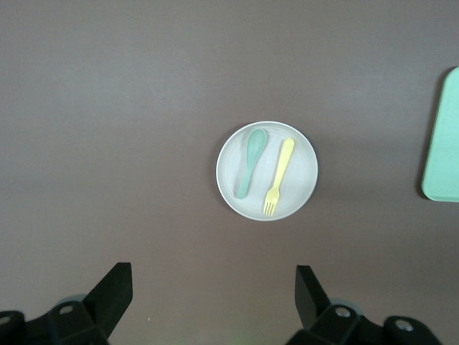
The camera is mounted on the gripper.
[request] How far ahead of your fingertips is the plate @ <300, 177>, counting only the way the gripper faces?
1) 16.0in 2) 10.9in
[reply] 1) 16.0in
[request] Robot, how far are your fingertips from the fork @ <273, 195>?
1) 16.5in 2) 10.8in 3) 25.1in
[reply] 1) 16.5in
[request] left/right + up/down from the tool axis to the plate @ <300, 177>
1) 5.9in to the left, then 0.9in down 2) 5.9in to the right, then 0.9in down 3) 5.9in to the right, then 0.9in up 4) 5.9in to the left, then 0.9in up
[reply] 3) 5.9in to the right, then 0.9in up
[request] As the gripper's camera sees it, which way, up or down, to aim at the spoon @ <257, 138>?
1) up 2) down
[reply] 1) up
[request] can u tell if the spoon @ <257, 138> is left or right of gripper
1) left 2) right
[reply] 2) right
[request] By how much should the gripper move forward to bring its tips level with the spoon @ <257, 138>?
1) 15.3in 2) 62.2in 3) 30.8in
[reply] 1) 15.3in
